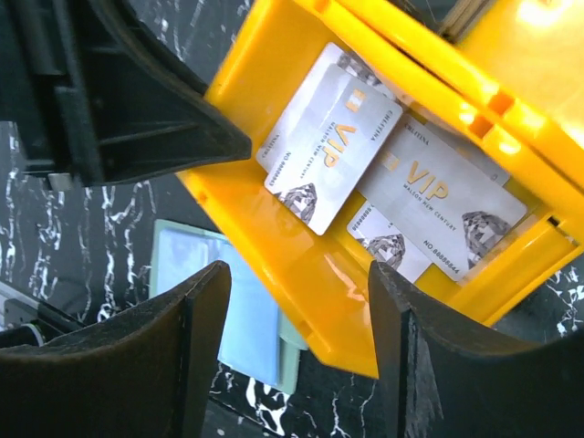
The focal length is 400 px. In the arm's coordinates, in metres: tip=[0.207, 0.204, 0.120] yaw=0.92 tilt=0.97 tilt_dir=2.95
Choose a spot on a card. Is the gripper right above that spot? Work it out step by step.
Card: pixel (337, 137)
Where the gripper would land: (394, 246)
Error right in the picture: about -0.024 m
Error up in the picture: about 0.063 m
Picture right, in the arm's axes = (cos(yaw), sin(yaw)) = (cos(0.92), sin(0.92)) = (0.606, 0.796)
Picture up, in the arm's axes = (-sin(yaw), cos(yaw)) = (-0.796, 0.606)
Move = error right * picture right + error up * picture up = -0.024 * (0.606, 0.796) + 0.063 * (-0.796, 0.606) = (-0.065, 0.019) m
New position = tip + move = (0.207, 0.204) + (-0.065, 0.019) = (0.142, 0.223) m
Distance to move = sqrt((-0.065)^2 + 0.019^2) = 0.068 m
Lined up (within 0.02 m)? 0.068 >= 0.02, so no
